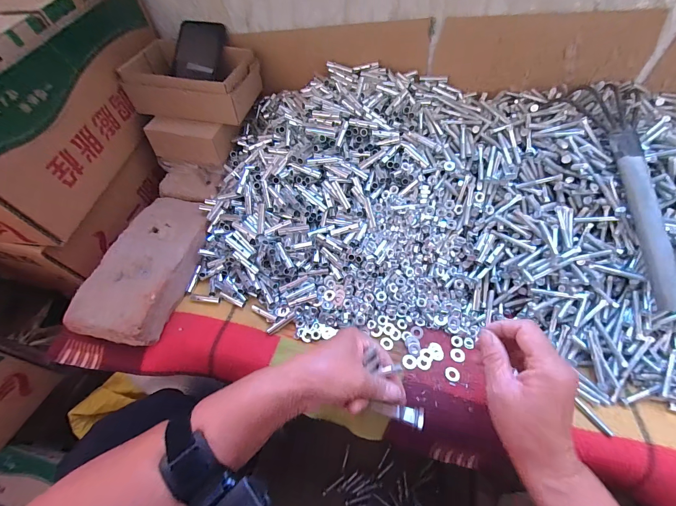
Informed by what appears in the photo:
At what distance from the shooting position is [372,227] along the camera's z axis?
428 mm

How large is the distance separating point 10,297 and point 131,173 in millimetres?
581

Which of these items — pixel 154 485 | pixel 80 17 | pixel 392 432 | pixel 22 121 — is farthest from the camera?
pixel 392 432

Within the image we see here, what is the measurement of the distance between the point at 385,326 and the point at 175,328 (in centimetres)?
28.8

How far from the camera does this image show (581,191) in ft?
1.253

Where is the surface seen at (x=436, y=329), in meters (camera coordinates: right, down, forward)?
(0.131, 0.102, 0.403)

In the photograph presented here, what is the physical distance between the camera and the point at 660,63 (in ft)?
1.393

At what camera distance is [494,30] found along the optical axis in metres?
0.435

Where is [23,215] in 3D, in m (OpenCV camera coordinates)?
(-0.368, -0.044, 0.354)

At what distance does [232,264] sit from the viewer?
0.461 metres

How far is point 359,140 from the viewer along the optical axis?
45.9 cm

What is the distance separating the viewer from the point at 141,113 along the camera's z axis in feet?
1.670

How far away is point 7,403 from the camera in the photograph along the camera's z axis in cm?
44.9

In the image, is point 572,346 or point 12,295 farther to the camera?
point 12,295

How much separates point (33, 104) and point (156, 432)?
39.6 centimetres

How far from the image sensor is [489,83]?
0.487 meters

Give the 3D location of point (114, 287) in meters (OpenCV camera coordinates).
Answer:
(-0.303, 0.047, 0.410)

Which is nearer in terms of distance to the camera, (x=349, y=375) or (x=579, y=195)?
(x=349, y=375)

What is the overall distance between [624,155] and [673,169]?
7.4 cm

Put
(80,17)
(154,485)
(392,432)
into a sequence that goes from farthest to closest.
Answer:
(392,432) > (80,17) > (154,485)

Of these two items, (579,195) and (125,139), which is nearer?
(579,195)

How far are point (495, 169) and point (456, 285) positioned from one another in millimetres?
168

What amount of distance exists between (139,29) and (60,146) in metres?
0.267
